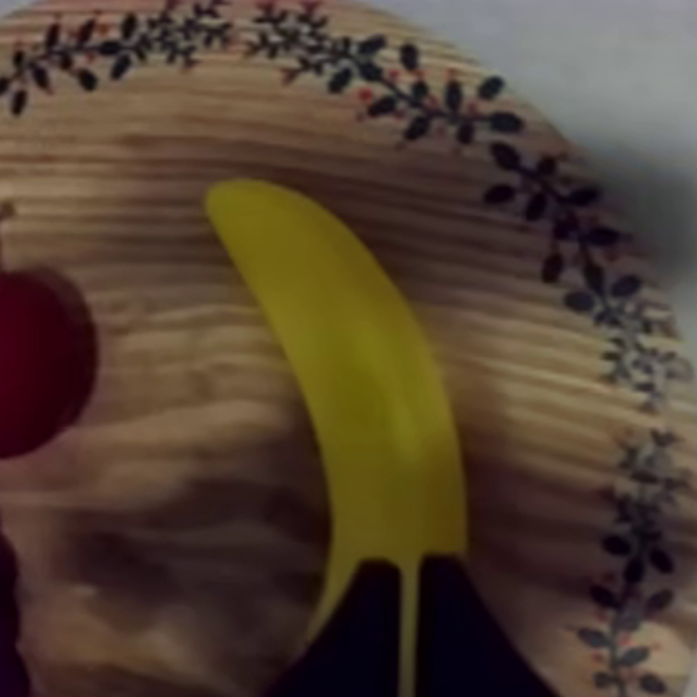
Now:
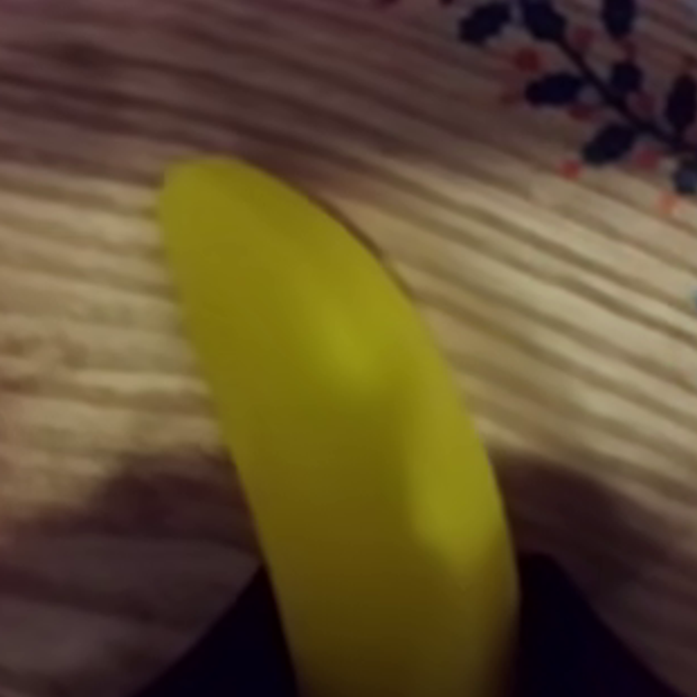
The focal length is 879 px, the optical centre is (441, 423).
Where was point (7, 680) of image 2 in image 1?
[124, 522]
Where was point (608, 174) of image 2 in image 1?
[422, 145]
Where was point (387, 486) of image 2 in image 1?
[320, 323]
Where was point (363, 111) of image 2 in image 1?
[287, 142]
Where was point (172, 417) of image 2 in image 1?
[210, 330]
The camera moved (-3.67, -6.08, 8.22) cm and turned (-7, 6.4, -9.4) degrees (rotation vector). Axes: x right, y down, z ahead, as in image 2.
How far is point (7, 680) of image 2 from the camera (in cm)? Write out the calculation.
In image 1: (124, 522)
Lens distortion: too large to triangulate
Depth by eye ≈ 13.3 cm
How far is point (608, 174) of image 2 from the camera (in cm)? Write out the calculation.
In image 1: (422, 145)
Lens distortion: too large to triangulate
Depth by eye ≈ 11.5 cm
